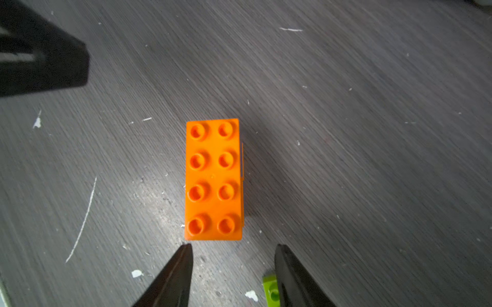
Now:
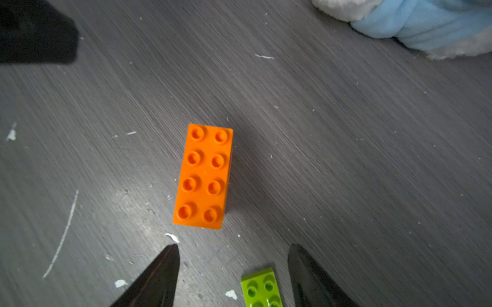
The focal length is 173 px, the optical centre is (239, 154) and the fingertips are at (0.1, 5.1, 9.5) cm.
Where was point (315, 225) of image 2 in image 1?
[351, 223]
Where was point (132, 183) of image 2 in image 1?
[148, 171]
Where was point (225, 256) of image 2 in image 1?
[245, 253]
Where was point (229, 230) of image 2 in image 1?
[250, 224]
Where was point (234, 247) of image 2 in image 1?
[255, 244]
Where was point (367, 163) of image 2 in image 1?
[419, 151]
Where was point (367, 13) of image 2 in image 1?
out of view
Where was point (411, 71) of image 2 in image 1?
[484, 35]
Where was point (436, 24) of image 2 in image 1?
out of view
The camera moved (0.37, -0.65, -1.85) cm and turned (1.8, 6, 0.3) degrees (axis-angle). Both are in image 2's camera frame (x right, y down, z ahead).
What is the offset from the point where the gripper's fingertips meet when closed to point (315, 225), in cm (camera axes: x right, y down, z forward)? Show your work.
Same point in image 1: (351, 223)
Lens distortion: small
Without the rotation = (351, 223) rotated by (-1.8, -6, -0.3) degrees = (328, 225)
Disparity in x = 328 - 315 = 13 px
Pixels from centre = 328 - 239 = 89 px
Depth = (focal length * move right - pixels from centre * move ahead) / disparity = (173 * 0.37 - 89 * (-1.85)) / 13 = (64.01 - (-164.65)) / 13 = 228.66 / 13 = 17.6 cm
Right of the camera ~ 7.8 cm
Down from the camera ~ 6.8 cm
From the fingertips = (right, down, depth) - fingertips = (7.8, 6.8, 17.6) - (0.1, 5.1, 9.5) = (7.7, 1.7, 8.1) cm
Is that point where the fingertips would close? no
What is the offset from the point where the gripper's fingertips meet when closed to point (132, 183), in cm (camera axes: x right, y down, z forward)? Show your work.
Same point in image 1: (148, 171)
Lens distortion: small
Without the rotation = (148, 171) rotated by (-1.8, -6, -0.3) degrees = (123, 178)
Disparity in x = 123 - 132 = -9 px, too small to triangulate
Depth by eye ~ 17.7 cm
Right of the camera ~ -10.9 cm
Down from the camera ~ 2.8 cm
From the fingertips = (right, down, depth) - fingertips = (-10.9, 2.8, 17.7) - (0.1, 5.1, 9.5) = (-11.0, -2.3, 8.2) cm
Is that point where the fingertips would close? no
